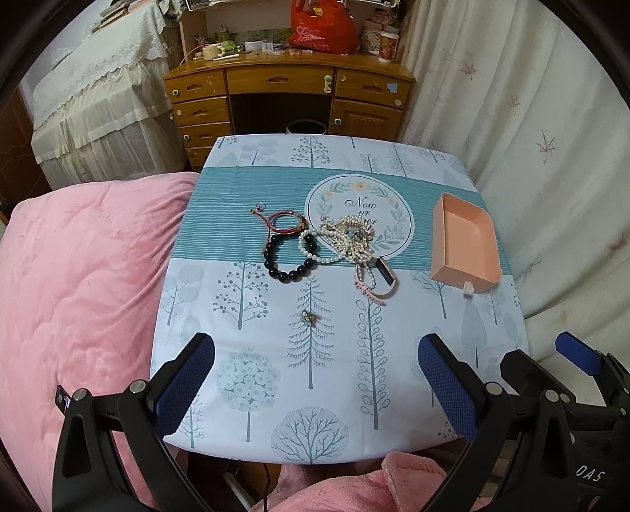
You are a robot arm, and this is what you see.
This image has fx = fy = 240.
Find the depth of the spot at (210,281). 13.9 inches
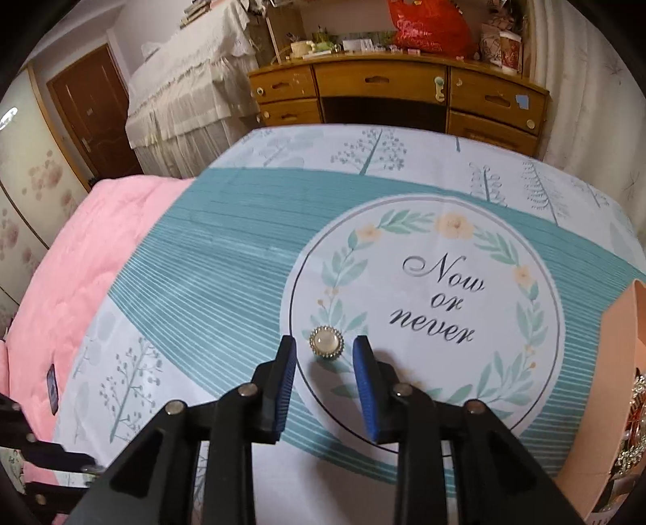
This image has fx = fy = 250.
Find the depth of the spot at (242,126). 40.4 inches
